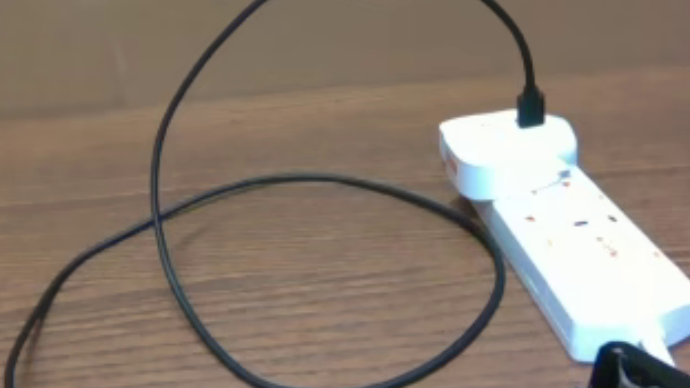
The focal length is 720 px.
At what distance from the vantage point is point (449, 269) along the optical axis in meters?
0.410

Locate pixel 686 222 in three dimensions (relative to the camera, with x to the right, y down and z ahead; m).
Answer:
(0.188, 0.014, 0.436)

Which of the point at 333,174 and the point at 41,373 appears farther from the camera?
the point at 333,174

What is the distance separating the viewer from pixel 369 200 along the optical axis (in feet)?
1.551

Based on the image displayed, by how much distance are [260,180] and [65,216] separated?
0.447 feet

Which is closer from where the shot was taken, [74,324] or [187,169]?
[74,324]

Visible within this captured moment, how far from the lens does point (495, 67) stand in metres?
0.632

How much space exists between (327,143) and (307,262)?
0.143m

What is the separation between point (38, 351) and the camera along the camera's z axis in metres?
0.368

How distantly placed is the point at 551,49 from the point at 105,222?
394 mm

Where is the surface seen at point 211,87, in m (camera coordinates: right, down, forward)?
(-0.118, -0.094, 0.627)

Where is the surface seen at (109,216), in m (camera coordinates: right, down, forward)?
(-0.159, 0.015, 0.474)

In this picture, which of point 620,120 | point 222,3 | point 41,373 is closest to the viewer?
point 41,373

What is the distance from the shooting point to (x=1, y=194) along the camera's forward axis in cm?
50.9

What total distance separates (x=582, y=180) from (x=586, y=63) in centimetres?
24.2

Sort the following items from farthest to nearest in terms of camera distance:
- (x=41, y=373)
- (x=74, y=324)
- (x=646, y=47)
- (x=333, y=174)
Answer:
(x=646, y=47) > (x=333, y=174) > (x=74, y=324) > (x=41, y=373)

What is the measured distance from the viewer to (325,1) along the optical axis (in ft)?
1.952

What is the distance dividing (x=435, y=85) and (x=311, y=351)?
0.322 m

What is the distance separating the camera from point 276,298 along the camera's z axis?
39.6 centimetres

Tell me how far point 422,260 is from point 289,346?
0.316 ft

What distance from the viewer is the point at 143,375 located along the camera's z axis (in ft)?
1.155

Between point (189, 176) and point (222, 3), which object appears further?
point (222, 3)

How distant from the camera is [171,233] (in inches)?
17.82
